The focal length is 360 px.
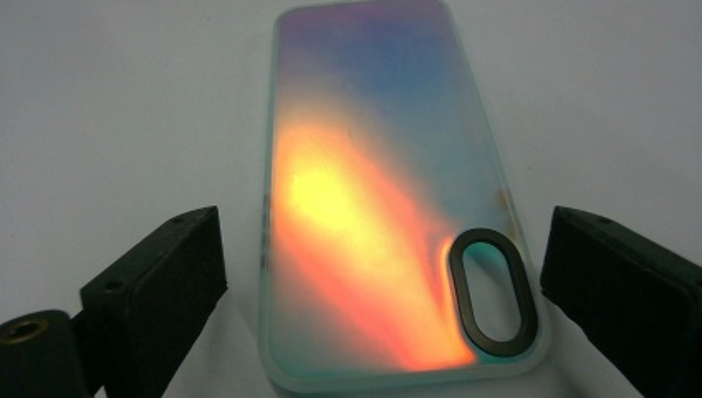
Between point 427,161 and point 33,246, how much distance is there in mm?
133

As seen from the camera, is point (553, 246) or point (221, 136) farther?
point (221, 136)

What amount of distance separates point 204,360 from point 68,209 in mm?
73

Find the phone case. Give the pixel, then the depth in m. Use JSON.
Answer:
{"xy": [381, 206], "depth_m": 0.118}

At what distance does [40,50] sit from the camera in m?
0.161

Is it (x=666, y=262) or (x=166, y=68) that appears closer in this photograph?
(x=666, y=262)

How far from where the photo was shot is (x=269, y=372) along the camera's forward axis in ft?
0.317

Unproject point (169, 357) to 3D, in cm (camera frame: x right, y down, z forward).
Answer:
(-3.4, 3.0, 6.7)

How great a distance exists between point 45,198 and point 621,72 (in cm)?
22.4

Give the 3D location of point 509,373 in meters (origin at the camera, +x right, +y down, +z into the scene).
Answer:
(0.042, 0.046, 0.095)

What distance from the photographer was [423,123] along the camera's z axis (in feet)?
0.440

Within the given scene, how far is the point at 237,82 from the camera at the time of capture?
0.147 metres

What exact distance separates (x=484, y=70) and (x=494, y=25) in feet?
0.100

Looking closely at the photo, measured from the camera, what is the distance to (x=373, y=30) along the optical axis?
0.160 metres

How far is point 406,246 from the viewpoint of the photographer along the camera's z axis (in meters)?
0.111

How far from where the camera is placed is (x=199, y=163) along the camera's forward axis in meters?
0.129

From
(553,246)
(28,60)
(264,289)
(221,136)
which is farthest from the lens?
(28,60)

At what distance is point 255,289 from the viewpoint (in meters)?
0.104
